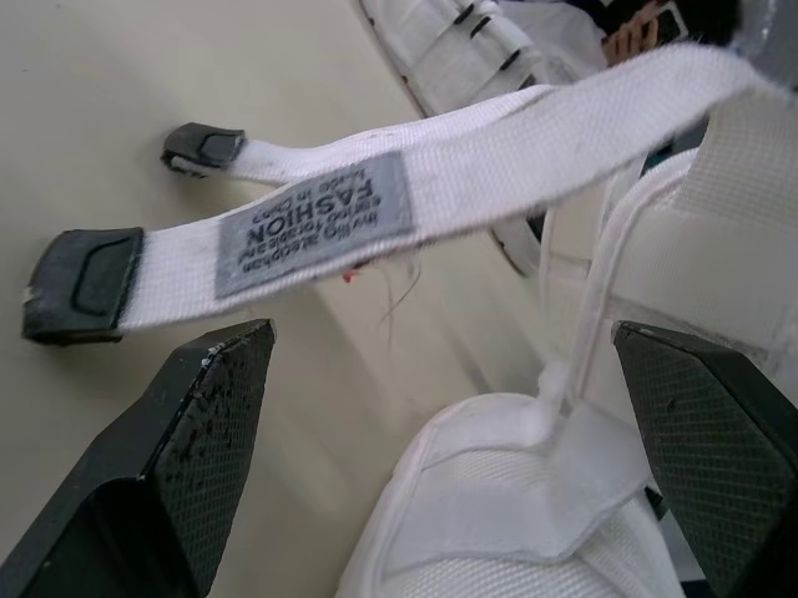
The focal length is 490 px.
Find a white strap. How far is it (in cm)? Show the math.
Location: (519, 165)
Endpoints: (139, 267), (752, 70)
Size in the image = √((752 - 139)² + (267 - 70)²) = 644 px
Actual size ≈ 11.1 cm
Depth = focal length × actual size / size in the image = 490 × 11.1 / 644 = 8.4 cm
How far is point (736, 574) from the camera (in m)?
0.065
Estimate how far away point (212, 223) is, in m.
0.100
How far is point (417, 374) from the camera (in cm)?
18.9
